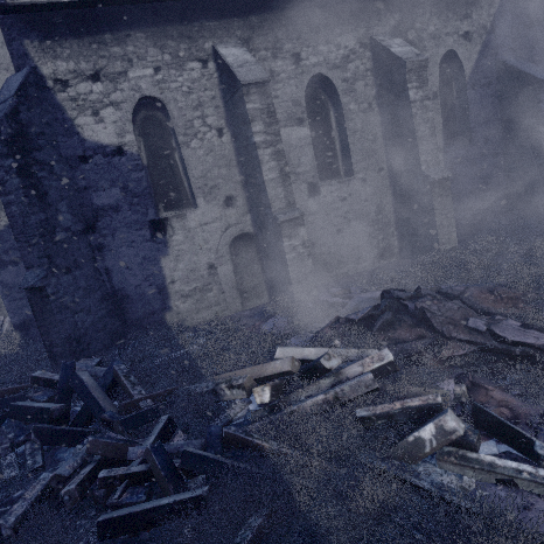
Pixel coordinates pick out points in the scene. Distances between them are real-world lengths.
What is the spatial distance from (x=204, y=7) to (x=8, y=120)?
16.2 ft

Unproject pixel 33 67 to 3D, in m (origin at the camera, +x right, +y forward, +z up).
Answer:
(-4.72, 7.15, 4.02)

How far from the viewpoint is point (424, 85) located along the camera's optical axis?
9.74m

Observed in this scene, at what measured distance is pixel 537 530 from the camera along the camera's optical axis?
2.63 m

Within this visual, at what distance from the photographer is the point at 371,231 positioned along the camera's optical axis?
10952 millimetres

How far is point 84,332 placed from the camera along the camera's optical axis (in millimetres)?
7458

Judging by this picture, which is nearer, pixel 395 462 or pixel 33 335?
pixel 395 462

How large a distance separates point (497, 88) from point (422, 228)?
5.38 metres

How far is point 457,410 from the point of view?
14.1ft

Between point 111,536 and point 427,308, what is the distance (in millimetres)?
4727

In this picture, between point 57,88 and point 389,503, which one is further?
point 57,88

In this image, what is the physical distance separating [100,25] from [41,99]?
2044mm

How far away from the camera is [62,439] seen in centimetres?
496

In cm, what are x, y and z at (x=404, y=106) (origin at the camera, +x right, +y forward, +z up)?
(328, 984, 412)

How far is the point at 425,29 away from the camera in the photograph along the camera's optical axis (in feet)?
35.5

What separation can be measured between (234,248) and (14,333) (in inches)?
286

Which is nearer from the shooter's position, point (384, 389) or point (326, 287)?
point (384, 389)

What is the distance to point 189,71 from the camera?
27.9ft

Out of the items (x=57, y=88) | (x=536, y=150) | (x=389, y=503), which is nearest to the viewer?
(x=389, y=503)

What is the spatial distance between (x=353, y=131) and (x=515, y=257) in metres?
4.96

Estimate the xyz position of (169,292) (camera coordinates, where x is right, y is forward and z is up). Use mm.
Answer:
(-2501, 8884, -513)

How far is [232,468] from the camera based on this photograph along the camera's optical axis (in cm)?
357

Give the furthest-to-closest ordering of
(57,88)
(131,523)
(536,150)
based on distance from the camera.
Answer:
(536,150), (57,88), (131,523)
